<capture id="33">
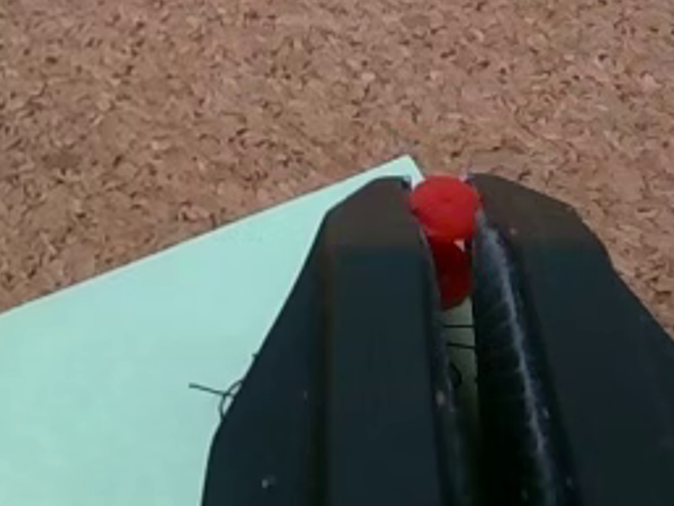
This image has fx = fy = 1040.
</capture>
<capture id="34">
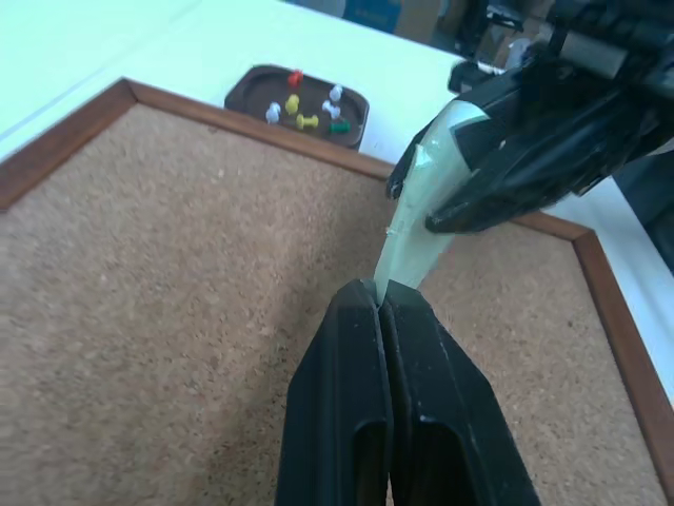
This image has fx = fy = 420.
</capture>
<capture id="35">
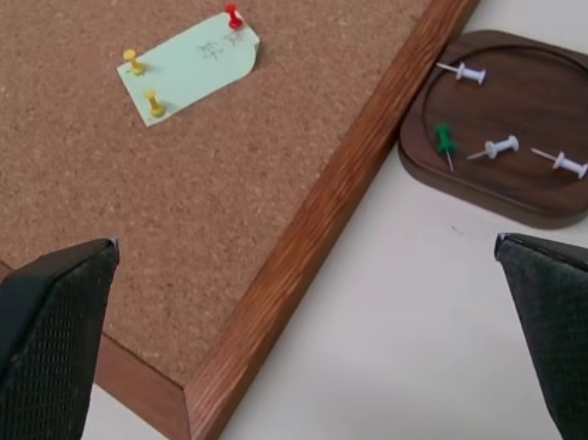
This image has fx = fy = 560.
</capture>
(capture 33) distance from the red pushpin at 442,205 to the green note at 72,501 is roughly 42 mm
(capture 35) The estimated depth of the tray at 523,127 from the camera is 253 mm.
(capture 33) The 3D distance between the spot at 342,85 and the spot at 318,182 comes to 14 mm.
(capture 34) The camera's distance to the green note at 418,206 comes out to 109 mm.
